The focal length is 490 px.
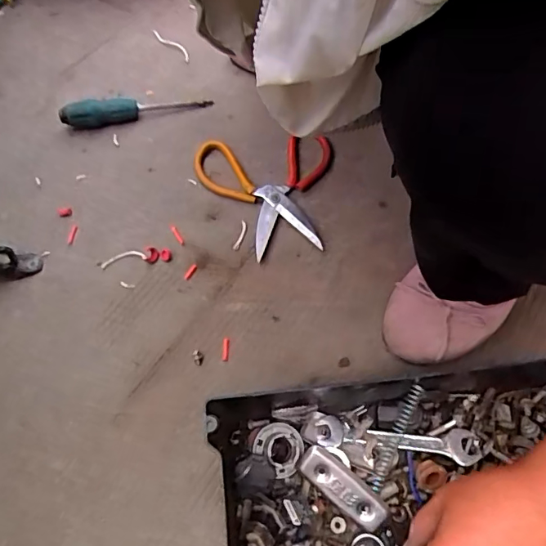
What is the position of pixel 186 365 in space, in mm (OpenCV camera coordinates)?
(-86, 92, 489)

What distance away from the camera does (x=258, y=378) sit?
1.565 feet

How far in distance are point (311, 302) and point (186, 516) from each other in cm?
23.3

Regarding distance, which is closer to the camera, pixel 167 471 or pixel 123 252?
pixel 167 471

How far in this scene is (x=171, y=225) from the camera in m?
0.56

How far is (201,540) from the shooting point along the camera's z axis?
414 millimetres

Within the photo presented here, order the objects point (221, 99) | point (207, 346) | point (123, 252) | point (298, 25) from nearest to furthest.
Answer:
point (298, 25), point (207, 346), point (123, 252), point (221, 99)

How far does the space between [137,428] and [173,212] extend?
0.798 ft

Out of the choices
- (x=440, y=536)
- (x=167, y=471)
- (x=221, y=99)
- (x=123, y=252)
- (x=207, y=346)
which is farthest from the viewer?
(x=221, y=99)

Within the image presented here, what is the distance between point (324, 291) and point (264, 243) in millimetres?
86

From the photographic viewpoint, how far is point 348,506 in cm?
40.6

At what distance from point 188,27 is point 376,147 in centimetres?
35.2

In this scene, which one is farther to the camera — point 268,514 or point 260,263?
point 260,263

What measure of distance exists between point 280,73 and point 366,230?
13.97 inches

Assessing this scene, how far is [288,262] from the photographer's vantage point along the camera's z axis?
1.782 ft

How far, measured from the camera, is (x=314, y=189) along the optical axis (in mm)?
591

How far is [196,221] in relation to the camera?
57.0 centimetres

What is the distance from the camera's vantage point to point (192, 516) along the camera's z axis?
0.42m

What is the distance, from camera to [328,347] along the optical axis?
1.629 feet

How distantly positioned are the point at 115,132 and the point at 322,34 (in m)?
0.50

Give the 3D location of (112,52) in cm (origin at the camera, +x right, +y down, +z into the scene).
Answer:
(-24.0, -32.9, 73.3)

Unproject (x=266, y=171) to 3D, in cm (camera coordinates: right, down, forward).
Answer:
(-0.8, -12.6, 60.7)
